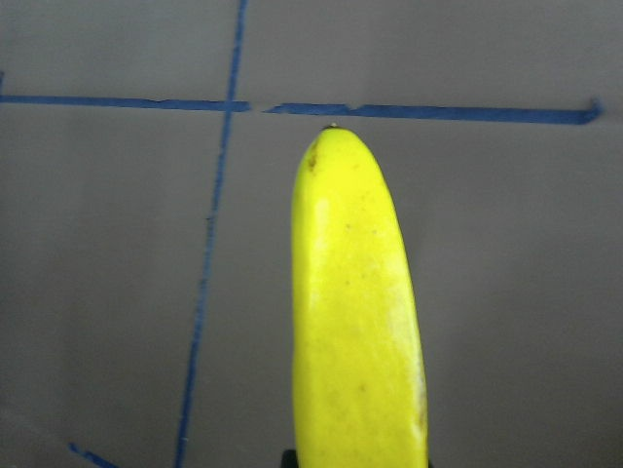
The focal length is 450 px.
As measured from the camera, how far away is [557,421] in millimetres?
306

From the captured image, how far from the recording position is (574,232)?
1.006 ft

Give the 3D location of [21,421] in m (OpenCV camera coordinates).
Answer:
(-0.364, 0.237, 0.560)

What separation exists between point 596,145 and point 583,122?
18mm

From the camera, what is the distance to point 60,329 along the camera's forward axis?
0.54 m

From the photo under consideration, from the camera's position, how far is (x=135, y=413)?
47.6cm

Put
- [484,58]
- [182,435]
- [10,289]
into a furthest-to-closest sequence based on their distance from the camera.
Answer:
1. [10,289]
2. [182,435]
3. [484,58]

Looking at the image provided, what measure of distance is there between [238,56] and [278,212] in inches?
6.36

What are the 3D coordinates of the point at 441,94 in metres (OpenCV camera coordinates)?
(0.100, -0.108, 0.352)

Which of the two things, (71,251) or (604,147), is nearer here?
(604,147)

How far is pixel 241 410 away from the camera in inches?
16.48

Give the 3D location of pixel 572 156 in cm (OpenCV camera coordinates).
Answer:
(17.9, -5.2, 30.9)

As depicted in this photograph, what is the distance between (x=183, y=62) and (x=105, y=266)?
24.0 cm

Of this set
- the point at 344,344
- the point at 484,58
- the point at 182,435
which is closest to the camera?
the point at 344,344

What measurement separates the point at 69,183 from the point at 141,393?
26.4cm

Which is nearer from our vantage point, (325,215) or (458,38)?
(325,215)

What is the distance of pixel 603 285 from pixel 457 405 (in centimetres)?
13.2

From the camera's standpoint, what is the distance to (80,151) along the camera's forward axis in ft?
1.76

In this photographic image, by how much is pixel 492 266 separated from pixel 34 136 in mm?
569

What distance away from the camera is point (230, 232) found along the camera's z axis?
0.43 m

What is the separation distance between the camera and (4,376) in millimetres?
581

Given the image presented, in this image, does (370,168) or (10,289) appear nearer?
(370,168)

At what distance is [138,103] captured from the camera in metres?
0.50
